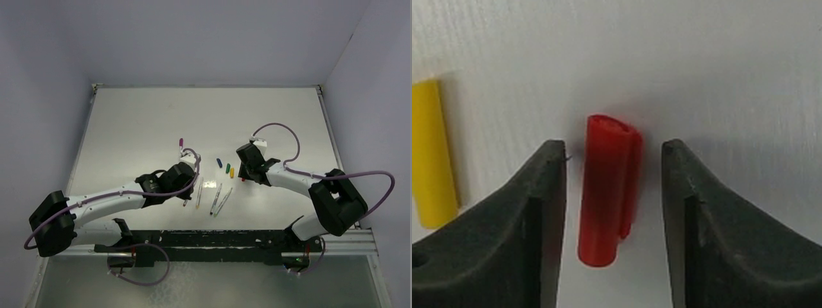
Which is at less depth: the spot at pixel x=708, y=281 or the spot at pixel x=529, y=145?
The spot at pixel x=708, y=281
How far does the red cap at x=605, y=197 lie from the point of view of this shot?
15.3 centimeters
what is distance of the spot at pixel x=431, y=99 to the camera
14.9 centimeters
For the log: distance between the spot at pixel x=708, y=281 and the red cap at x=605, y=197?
8.6 centimeters
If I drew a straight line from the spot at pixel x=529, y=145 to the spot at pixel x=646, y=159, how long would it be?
3.2 centimeters
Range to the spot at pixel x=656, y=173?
15.7 centimeters
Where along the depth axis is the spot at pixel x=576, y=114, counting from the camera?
15.3 centimeters
